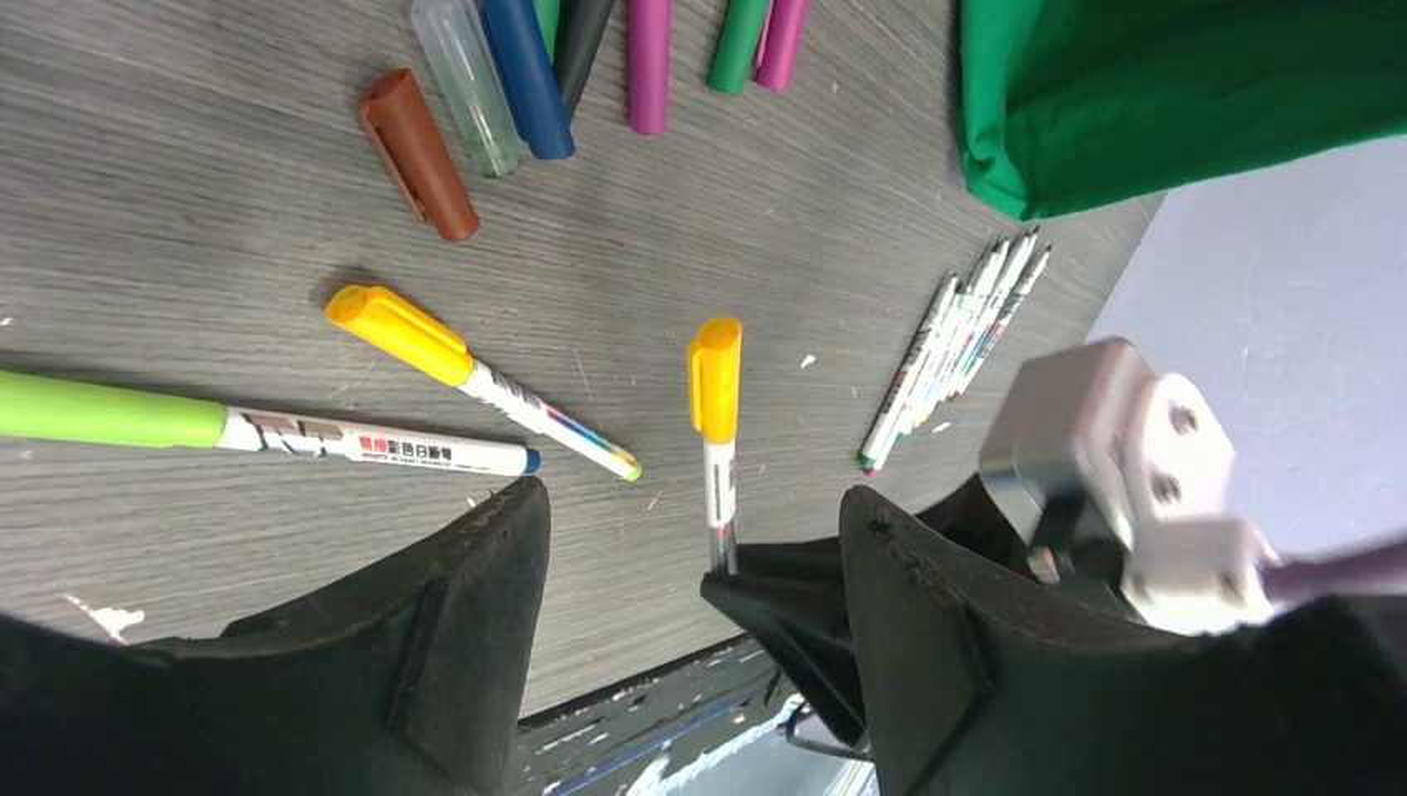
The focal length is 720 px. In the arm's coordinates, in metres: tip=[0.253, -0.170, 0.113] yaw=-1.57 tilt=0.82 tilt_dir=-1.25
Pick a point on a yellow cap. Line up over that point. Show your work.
Yellow cap: pixel (369, 310)
Where the gripper would land: (450, 319)
Gap right in the picture ≈ -0.024 m
Gap up in the picture ≈ 0.017 m
Picture right, in the arm's axes = (cos(yaw), sin(yaw)) = (cos(-1.57), sin(-1.57)) = (0.001, -1.000)
Picture up, in the arm's axes = (-sin(yaw), cos(yaw)) = (1.000, 0.001)
Move = gap right × picture right + gap up × picture up = -0.024 × (0.001, -1.000) + 0.017 × (1.000, 0.001) = (0.017, 0.024) m
New position = tip + move = (0.253, -0.170) + (0.017, 0.024) = (0.270, -0.146) m
Distance to move = √(0.017² + 0.024²) = 0.029 m
Already lined up (within 0.02 m)? 0.029 ≥ 0.02, so no
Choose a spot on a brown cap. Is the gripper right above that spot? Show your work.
Brown cap: pixel (397, 120)
Where the gripper would land: (450, 319)
Gap right in the picture ≈ -0.006 m
Gap up in the picture ≈ 0.060 m
Picture right, in the arm's axes = (cos(yaw), sin(yaw)) = (cos(-1.57), sin(-1.57)) = (0.001, -1.000)
Picture up, in the arm's axes = (-sin(yaw), cos(yaw)) = (1.000, 0.001)
Move = gap right × picture right + gap up × picture up = -0.006 × (0.001, -1.000) + 0.060 × (1.000, 0.001) = (0.060, 0.006) m
New position = tip + move = (0.253, -0.170) + (0.060, 0.006) = (0.313, -0.164) m
Distance to move = √(0.060² + 0.006²) = 0.060 m
Lined up (within 0.02 m)? 0.060 ≥ 0.02, so no
